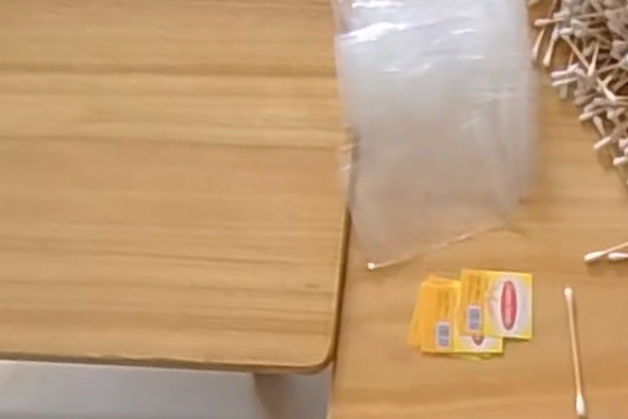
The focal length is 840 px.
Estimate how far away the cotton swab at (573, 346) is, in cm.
48.3
